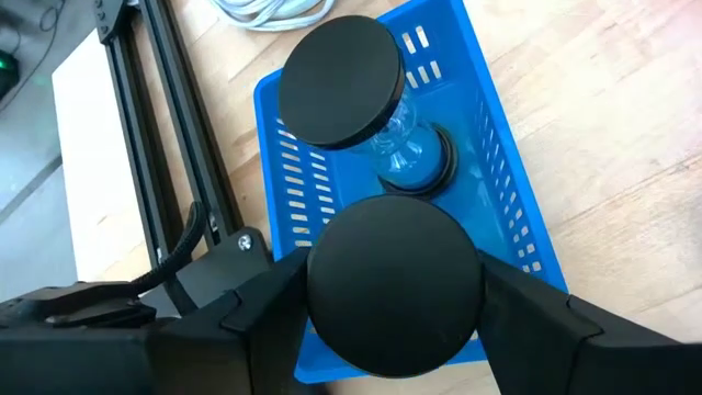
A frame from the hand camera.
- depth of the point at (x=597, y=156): 6.7 inches
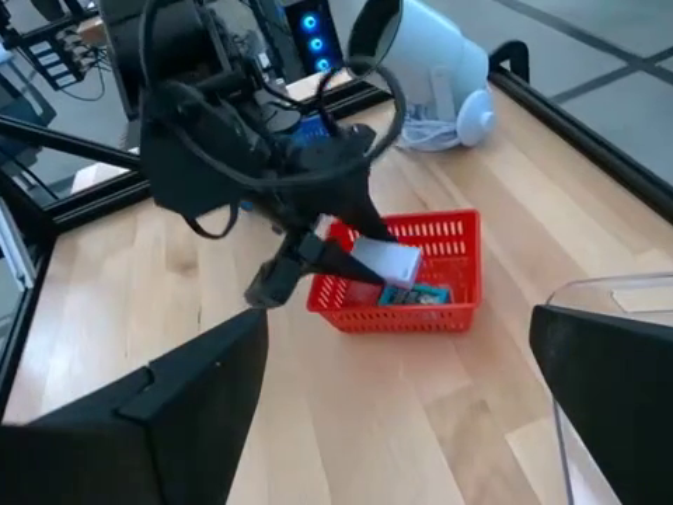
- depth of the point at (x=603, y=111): 73.0 inches
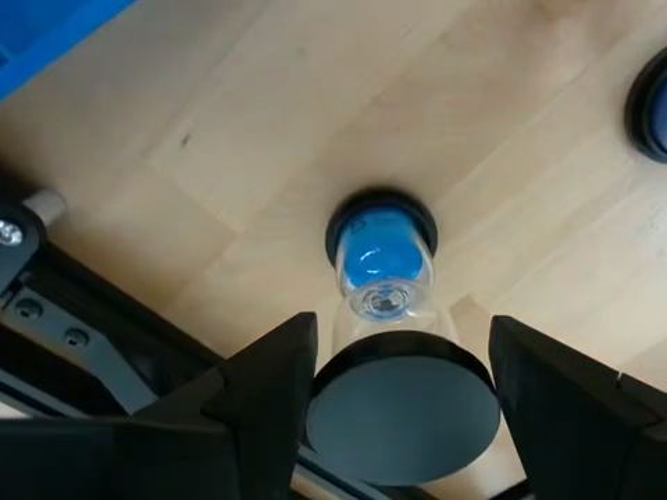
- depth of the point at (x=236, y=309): 8.3 inches
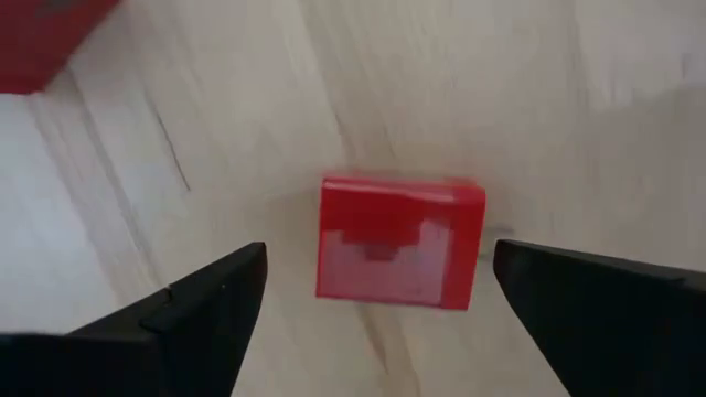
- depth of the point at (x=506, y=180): 5.6 inches
